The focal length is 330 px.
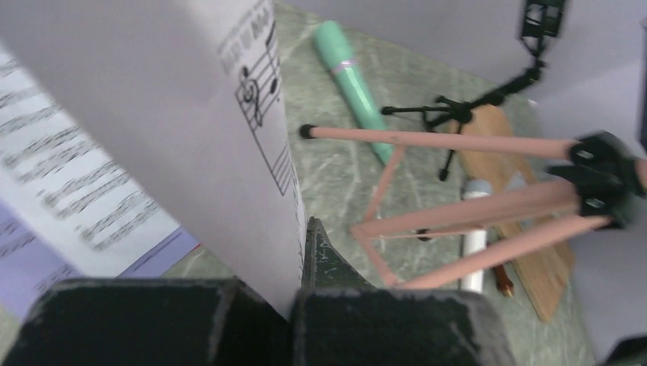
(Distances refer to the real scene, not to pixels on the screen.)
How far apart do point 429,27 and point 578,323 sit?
28.81 inches

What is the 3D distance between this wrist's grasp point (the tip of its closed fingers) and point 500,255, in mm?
162

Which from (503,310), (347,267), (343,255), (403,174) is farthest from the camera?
(503,310)

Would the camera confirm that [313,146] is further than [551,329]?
No

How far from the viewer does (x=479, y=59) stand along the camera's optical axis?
27.24 inches

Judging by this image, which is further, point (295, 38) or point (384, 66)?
point (384, 66)

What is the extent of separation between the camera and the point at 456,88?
69.1cm

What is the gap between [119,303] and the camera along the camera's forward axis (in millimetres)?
32

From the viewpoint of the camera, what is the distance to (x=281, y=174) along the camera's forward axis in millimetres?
75

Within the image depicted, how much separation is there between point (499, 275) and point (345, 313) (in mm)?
661

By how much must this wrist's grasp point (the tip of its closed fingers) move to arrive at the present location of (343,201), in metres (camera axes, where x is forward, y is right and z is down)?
(0.308, 0.035, 0.006)

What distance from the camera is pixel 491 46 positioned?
2.129ft

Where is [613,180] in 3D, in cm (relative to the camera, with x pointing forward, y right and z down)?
(19.2, 17.2, -0.3)

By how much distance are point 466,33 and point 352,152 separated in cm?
34.2

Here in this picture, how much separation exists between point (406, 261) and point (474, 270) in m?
0.255

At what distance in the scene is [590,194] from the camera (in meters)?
0.201

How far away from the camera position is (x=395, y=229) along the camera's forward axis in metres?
0.354

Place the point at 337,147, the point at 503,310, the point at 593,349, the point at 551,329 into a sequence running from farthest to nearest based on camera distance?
the point at 593,349 → the point at 551,329 → the point at 503,310 → the point at 337,147

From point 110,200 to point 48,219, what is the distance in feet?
0.153

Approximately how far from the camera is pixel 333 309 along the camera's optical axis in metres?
0.032

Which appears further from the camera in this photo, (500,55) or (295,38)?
(500,55)

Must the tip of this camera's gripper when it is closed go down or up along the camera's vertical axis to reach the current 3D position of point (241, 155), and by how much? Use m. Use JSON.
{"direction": "up", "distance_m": 0.023}

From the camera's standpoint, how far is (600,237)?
2.524 ft

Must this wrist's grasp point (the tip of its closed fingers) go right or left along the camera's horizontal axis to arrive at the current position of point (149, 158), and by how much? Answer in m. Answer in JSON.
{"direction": "left", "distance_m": 0.017}

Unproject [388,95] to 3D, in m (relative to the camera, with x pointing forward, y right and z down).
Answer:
(0.564, 0.113, -0.153)

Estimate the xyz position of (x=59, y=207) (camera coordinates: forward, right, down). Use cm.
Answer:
(28.0, -22.6, 1.9)

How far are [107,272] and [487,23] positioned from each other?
0.673 metres
